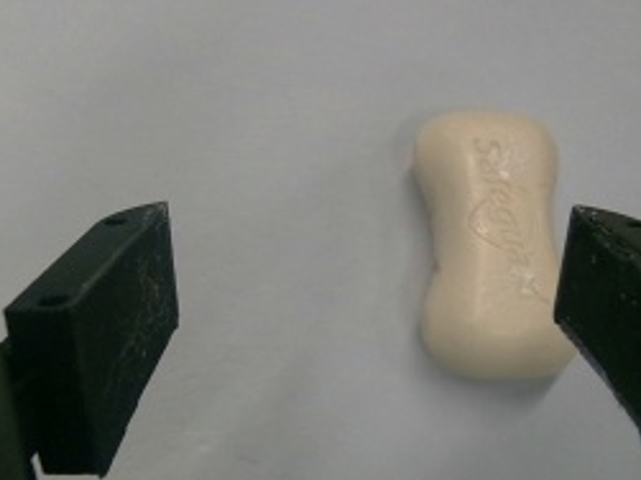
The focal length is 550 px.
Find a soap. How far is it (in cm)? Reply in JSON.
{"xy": [486, 238], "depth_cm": 17.3}
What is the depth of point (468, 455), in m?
0.182
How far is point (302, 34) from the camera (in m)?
0.229
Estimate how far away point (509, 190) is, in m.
0.179
